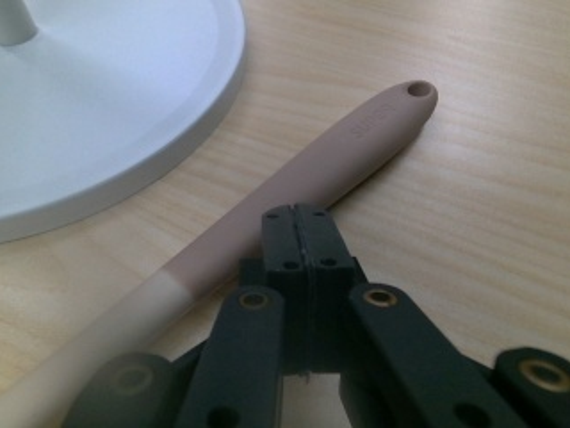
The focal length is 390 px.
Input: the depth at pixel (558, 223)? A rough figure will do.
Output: The depth is 14 centimeters.
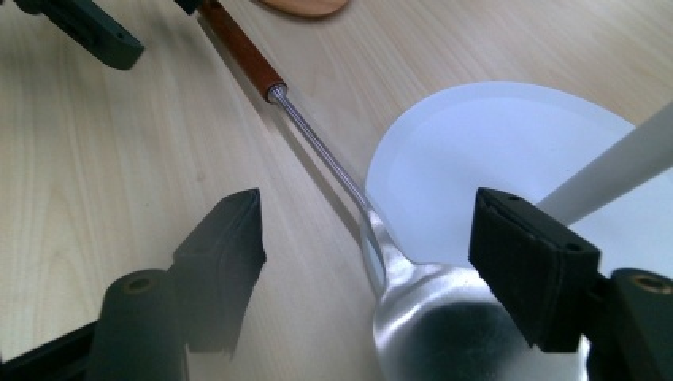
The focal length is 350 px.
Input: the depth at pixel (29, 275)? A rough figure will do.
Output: The depth is 18 centimeters.
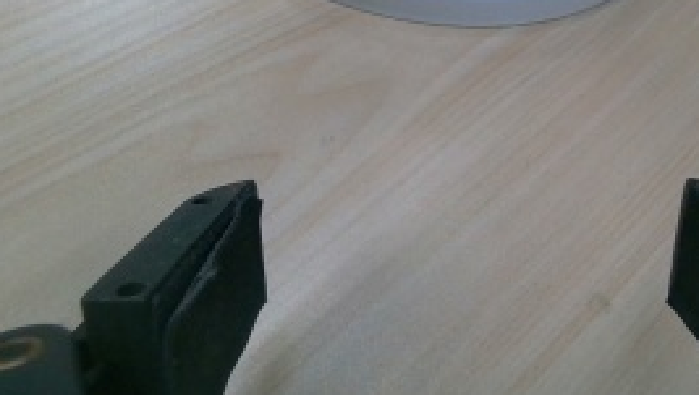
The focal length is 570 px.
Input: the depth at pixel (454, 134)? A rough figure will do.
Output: The depth is 17 centimeters.
